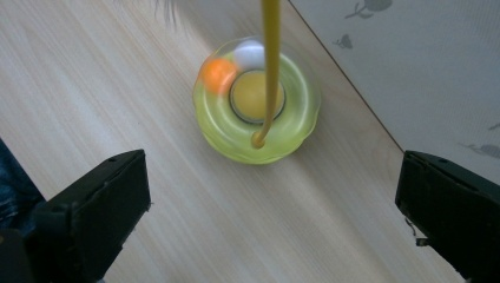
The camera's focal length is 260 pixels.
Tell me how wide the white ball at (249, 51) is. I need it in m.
0.021 m.
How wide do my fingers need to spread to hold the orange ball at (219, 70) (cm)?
2.4 cm.
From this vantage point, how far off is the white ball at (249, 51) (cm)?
17.7 cm.
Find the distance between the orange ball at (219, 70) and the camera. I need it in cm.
17.6 cm.
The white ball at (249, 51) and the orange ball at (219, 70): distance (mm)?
24 mm.
